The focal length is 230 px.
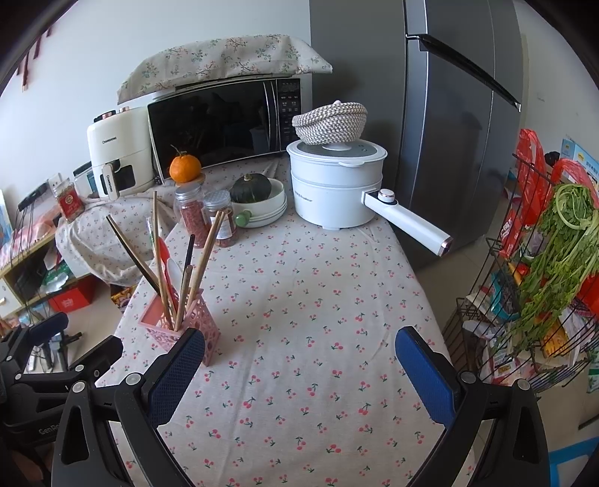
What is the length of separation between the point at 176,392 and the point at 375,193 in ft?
1.574

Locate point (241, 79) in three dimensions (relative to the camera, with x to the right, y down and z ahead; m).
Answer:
(-0.165, -0.508, 0.472)

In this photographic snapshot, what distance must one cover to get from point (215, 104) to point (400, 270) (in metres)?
0.625

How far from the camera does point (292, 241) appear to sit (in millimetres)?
516

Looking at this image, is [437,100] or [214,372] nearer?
[214,372]

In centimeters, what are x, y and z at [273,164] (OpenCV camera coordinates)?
(-9.2, -32.8, 71.4)

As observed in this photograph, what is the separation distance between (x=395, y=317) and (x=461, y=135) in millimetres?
584

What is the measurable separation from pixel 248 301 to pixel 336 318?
0.153 meters

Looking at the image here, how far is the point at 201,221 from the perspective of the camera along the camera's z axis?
466mm

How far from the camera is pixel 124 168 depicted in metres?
0.511

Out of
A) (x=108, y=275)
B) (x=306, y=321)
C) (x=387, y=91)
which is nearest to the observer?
(x=306, y=321)

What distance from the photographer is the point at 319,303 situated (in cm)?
38.9

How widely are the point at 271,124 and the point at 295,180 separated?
0.790 ft

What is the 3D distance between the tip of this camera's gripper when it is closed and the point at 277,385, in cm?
20.1

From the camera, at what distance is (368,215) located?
524 millimetres

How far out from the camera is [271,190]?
0.561 m

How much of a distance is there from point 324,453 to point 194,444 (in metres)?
0.166

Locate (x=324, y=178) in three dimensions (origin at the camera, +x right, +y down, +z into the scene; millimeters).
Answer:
(46, -173, 446)

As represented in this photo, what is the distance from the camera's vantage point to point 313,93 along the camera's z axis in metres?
0.790

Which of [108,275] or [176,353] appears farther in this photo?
[108,275]

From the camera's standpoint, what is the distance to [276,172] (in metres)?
0.732

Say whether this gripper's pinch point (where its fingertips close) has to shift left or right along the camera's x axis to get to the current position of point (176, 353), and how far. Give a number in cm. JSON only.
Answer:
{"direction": "left", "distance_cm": 5.3}

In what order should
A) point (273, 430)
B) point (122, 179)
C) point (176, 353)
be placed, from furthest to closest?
point (122, 179)
point (273, 430)
point (176, 353)

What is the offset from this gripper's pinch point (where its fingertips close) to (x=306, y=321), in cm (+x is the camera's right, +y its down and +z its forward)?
(0.7, 5.6, 23.3)

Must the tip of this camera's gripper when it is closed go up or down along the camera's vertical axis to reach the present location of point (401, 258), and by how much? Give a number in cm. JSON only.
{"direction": "up", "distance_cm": 4.8}

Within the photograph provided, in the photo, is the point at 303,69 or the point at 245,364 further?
the point at 303,69

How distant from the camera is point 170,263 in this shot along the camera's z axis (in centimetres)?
26.4
